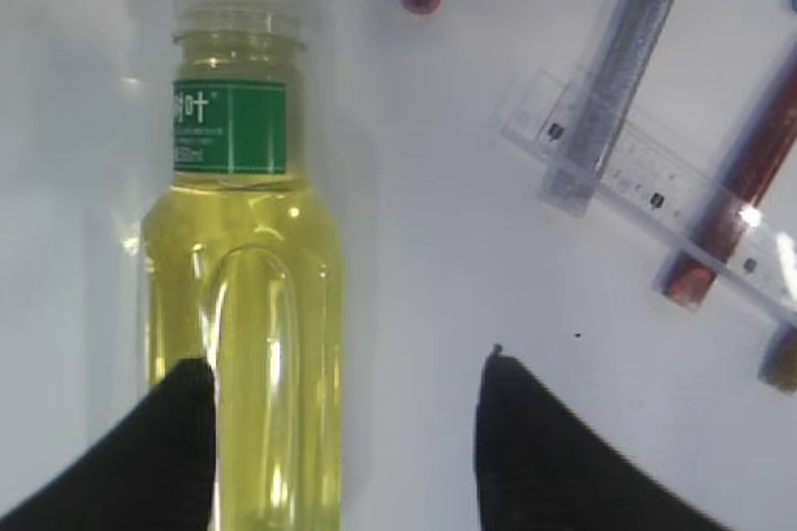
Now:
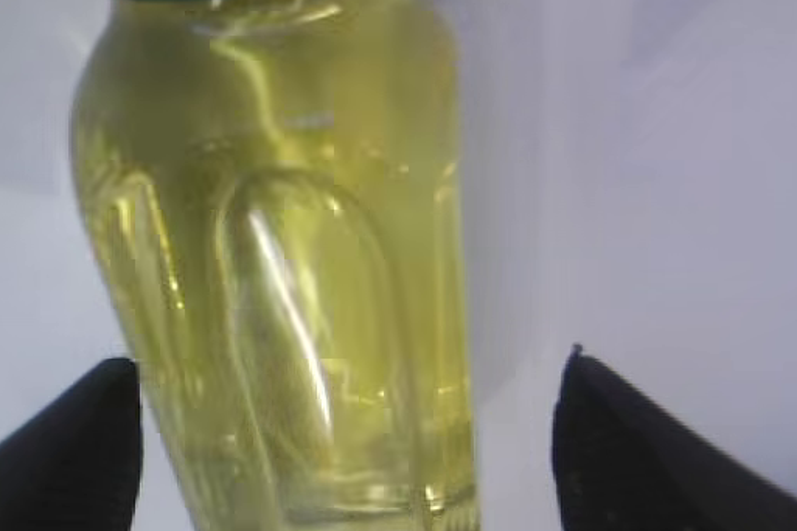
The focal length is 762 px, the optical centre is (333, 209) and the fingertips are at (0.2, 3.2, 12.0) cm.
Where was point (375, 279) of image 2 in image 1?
[293, 332]
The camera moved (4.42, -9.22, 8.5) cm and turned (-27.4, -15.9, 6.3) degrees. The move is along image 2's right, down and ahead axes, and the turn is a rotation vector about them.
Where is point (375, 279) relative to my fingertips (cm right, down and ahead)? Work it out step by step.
In image 1: (293, 332)
Lens distortion: small
Corrected for the turn = (293, 332) rotated by (27.4, 15.9, -6.3) degrees = (507, -54)
Parallax in y = -54 - 279 = -333 px
Pixels from centre = -54 - 209 = -263 px
Depth = (focal length × move down - pixels from centre × move ahead) / parallax = (762 × (-9.22) - (-263) × 8.5) / (-333) = (-7025.64 - (-2235.5)) / (-333) = -4790.14 / (-333) = 14.4 cm
Right of the camera = (x - centre x) × depth / focal length = (375 - 333) × 14.4 / 762 = 0.8 cm
Down from the camera = (y - centre y) × depth / focal length = (279 - 209) × 14.4 / 762 = 1.3 cm
Offset = (right, down, depth) - fingertips = (0.8, 1.3, 14.4) - (0.2, 3.2, 12.0) = (0.6, -1.9, 2.4) cm
Between the fingers? no
